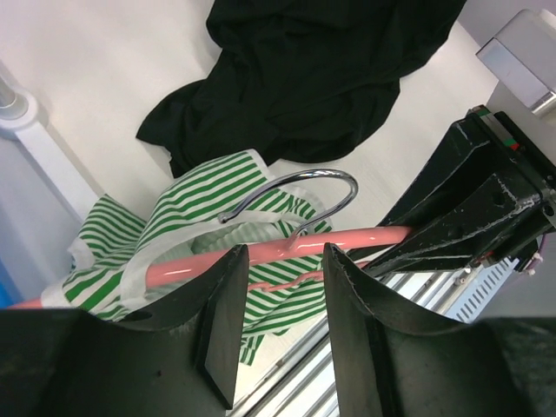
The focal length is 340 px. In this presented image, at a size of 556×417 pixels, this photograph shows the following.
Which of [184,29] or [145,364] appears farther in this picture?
[184,29]

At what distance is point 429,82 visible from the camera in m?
0.597

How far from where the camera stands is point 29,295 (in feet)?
1.188

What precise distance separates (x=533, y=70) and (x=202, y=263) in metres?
0.171

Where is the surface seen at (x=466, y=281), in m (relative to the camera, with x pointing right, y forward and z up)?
(0.275, 0.501, -0.108)

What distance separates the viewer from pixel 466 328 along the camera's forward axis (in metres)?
0.036

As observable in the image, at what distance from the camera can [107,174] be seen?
16.41 inches

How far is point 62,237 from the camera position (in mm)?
385

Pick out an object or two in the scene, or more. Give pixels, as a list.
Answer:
- pink hanger (365, 236)
- metal hook (352, 186)

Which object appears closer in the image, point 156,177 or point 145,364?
point 145,364

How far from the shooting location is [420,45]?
0.541 metres

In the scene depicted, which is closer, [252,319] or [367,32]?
[252,319]

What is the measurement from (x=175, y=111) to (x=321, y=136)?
0.193 metres

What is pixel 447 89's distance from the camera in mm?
604

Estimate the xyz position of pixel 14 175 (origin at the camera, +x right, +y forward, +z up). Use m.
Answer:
(-0.312, 0.390, 0.039)

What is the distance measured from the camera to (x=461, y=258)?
0.231 meters

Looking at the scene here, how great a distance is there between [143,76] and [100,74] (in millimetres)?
55

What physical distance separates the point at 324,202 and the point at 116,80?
1.076ft
